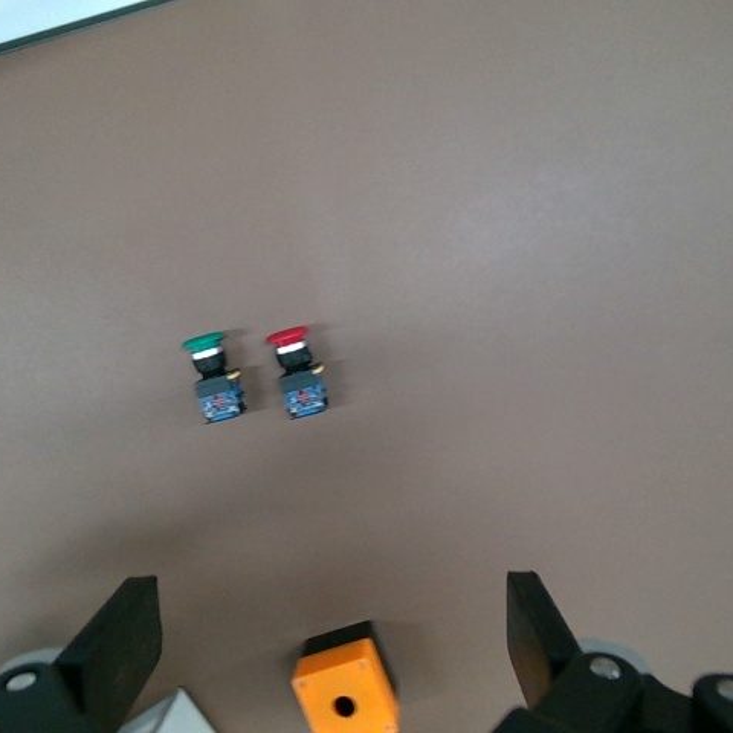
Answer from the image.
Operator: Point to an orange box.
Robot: 348,686
